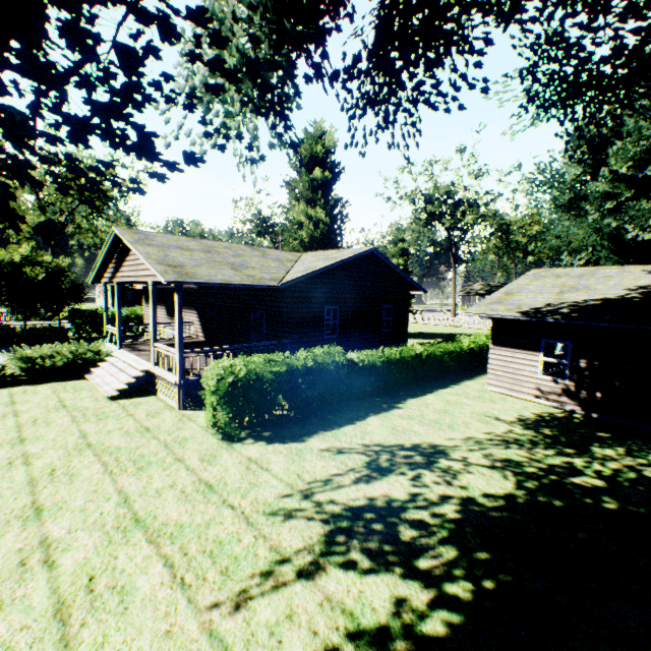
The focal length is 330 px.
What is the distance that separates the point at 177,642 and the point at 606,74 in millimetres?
16556

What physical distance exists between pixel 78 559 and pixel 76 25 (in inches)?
274

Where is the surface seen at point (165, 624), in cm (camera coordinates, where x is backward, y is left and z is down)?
(-416, 205, 382)

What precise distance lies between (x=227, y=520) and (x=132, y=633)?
2.11 meters

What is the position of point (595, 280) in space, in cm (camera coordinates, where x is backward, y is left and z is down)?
(-1414, -1173, -197)

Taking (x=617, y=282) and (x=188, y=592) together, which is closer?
(x=188, y=592)

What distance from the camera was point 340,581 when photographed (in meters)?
4.86

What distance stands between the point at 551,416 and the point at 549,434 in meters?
2.01

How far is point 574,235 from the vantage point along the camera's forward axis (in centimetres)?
4694

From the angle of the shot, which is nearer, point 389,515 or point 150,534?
point 150,534

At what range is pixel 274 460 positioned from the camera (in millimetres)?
8266

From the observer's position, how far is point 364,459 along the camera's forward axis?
8.45 m

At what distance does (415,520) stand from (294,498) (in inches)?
95.5

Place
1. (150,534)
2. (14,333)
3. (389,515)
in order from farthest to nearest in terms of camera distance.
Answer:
(14,333) → (389,515) → (150,534)

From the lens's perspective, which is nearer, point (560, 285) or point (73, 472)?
point (73, 472)

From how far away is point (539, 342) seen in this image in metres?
13.2

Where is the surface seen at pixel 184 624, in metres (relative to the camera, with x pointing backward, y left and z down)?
(-4.17, 1.81, 3.83)

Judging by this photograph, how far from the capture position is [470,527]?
6.07 meters

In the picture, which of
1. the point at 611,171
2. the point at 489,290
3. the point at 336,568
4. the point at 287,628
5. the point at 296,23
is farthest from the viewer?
the point at 489,290

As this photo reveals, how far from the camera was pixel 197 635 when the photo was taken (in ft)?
13.3

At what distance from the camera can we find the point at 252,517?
20.2 feet

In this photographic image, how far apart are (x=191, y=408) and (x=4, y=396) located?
742 centimetres

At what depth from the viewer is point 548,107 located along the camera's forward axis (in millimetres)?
10031
